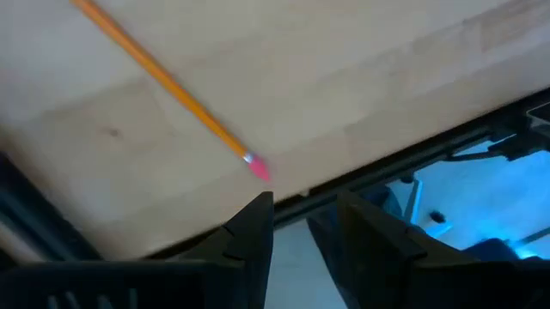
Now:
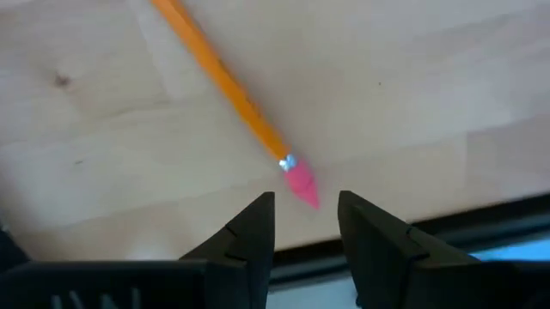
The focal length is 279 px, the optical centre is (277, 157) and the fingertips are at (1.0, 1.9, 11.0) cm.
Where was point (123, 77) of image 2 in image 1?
[148, 125]
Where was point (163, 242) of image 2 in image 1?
[177, 223]
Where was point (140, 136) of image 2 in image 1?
[160, 155]
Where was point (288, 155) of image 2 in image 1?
[246, 153]
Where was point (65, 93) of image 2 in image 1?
[117, 138]
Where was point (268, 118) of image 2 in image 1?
[231, 134]
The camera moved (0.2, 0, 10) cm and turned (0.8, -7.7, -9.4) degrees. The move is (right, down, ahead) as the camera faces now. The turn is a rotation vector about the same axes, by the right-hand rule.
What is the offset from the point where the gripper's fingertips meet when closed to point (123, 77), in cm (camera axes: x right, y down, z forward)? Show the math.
Match in image 1: (148, 125)
Lens distortion: small
Corrected for the turn = (148, 125) rotated by (-0.8, 7.7, 9.4) degrees = (197, 114)
Shift in x = 197 - 123 = 74 px
Pixels from centre = 197 - 277 = -80 px
Depth = (focal length * move right - pixels from centre * move ahead) / shift = (279 * 0.2 - (-80) * 10) / 74 = (55.8 - (-800)) / 74 = 855.8 / 74 = 11.6 cm
Right of the camera = (x - centre x) * depth / focal length = (123 - 277) * 11.6 / 279 = -6.4 cm
Down from the camera = (y - centre y) * depth / focal length = (77 - 157) * 11.6 / 279 = -3.3 cm
Offset = (right, down, depth) - fingertips = (-6.4, -3.3, 11.6) - (1.0, 1.9, 11.0) = (-7.4, -5.2, 0.6) cm
Is that point where the fingertips would close? no
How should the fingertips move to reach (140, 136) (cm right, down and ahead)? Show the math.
Match in image 1: (160, 155)
Lens distortion: small
Corrected for the turn = (160, 155) rotated by (-0.8, 7.7, 9.4) degrees = (203, 144)
Shift in x = 203 - 140 = 63 px
Pixels from centre = 203 - 277 = -74 px
Depth = (focal length * move right - pixels from centre * move ahead) / shift = (279 * 0.2 - (-74) * 10) / 63 = (55.8 - (-740)) / 63 = 795.8 / 63 = 12.6 cm
Right of the camera = (x - centre x) * depth / focal length = (140 - 277) * 12.6 / 279 = -6.2 cm
Down from the camera = (y - centre y) * depth / focal length = (136 - 157) * 12.6 / 279 = -0.9 cm
Offset = (right, down, depth) - fingertips = (-6.2, -0.9, 12.6) - (1.0, 1.9, 11.0) = (-7.2, -2.8, 1.6) cm
Is that point where the fingertips would close? no
